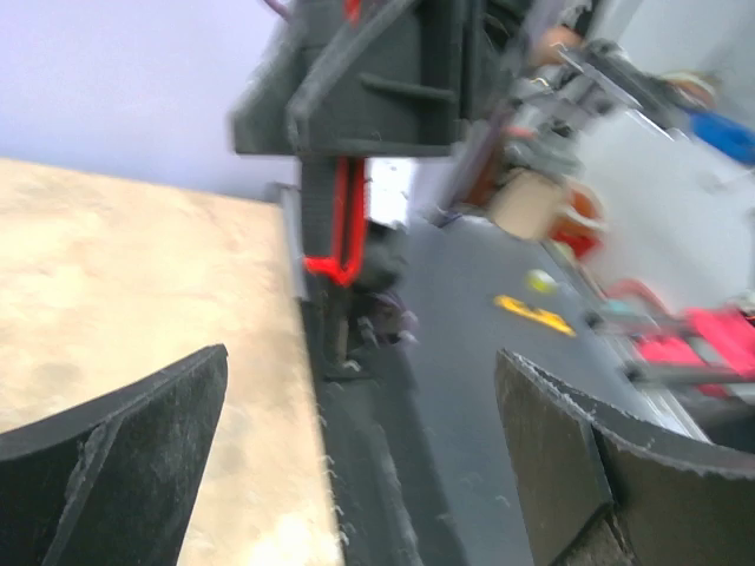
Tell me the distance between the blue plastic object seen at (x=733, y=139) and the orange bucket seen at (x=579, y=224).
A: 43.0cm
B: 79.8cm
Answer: B
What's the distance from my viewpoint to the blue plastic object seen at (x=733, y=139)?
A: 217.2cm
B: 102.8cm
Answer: A
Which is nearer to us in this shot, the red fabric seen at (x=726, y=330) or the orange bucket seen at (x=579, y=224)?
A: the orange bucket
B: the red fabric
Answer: B
